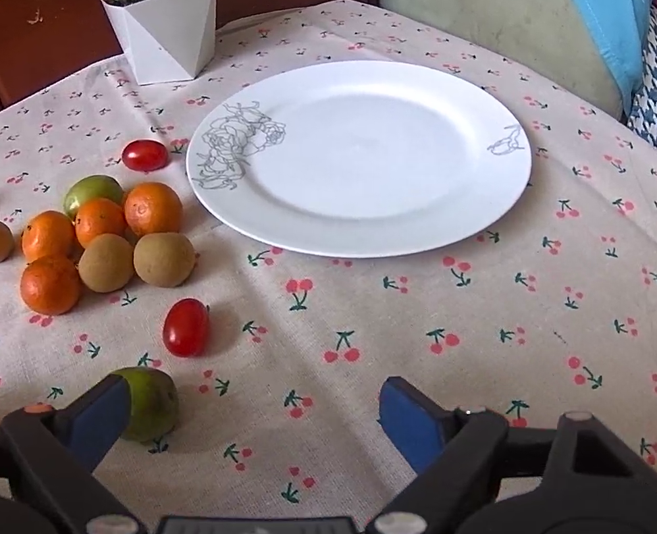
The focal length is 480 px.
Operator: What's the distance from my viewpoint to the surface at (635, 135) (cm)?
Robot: 30.0 cm
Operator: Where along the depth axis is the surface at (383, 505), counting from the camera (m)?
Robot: 0.157 m
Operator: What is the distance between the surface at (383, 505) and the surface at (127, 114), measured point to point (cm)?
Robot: 33.4 cm
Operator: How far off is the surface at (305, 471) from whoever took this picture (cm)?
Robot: 16.6 cm
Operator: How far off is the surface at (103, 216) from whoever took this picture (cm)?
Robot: 23.3 cm
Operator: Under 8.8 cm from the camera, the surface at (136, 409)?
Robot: No
